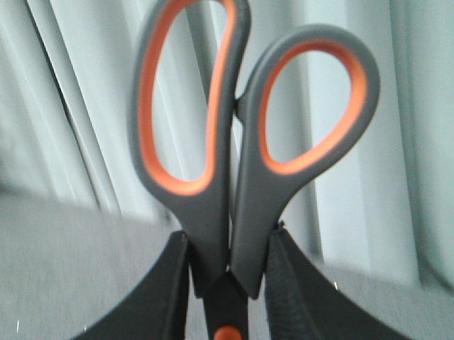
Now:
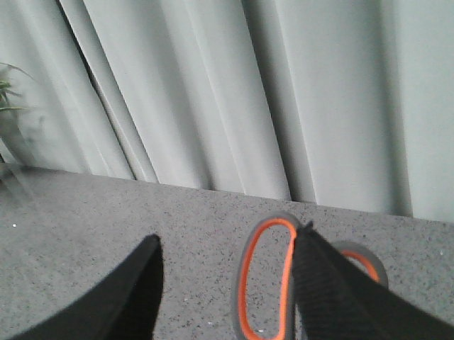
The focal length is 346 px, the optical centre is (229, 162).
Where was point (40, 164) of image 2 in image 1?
[6, 189]
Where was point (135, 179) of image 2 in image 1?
[100, 210]
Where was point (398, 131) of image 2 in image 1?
[313, 192]
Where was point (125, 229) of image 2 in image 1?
[90, 258]
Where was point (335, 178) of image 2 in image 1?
hidden
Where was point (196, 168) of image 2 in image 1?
[156, 206]
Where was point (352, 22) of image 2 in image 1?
[279, 112]
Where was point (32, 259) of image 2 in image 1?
[3, 284]
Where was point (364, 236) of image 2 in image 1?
hidden
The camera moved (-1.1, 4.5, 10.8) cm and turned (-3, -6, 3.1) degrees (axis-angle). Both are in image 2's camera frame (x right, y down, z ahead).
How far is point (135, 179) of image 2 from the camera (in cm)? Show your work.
Same point in image 1: (100, 210)
Lens distortion: small
Without the rotation = (100, 210) rotated by (3, 6, -3.1) degrees = (143, 196)
Disparity in y = 196 - 179 = 17 px
Pixels from centre = 196 - 162 = 34 px
Depth = (focal length * move down - pixels from centre * move ahead) / disparity = (346 * 4.5 - 34 * 10.8) / 17 = (1557 - 367.2) / 17 = 1189.8 / 17 = 70.0 cm
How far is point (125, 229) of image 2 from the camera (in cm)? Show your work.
Same point in image 1: (90, 258)
Lens distortion: small
Without the rotation = (90, 258) rotated by (3, 6, -3.1) degrees = (137, 242)
Disparity in y = 242 - 229 = 13 px
Pixels from centre = 242 - 162 = 80 px
Depth = (focal length * move down - pixels from centre * move ahead) / disparity = (346 * 4.5 - 80 * 10.8) / 13 = (1557 - 864) / 13 = 693 / 13 = 53.3 cm
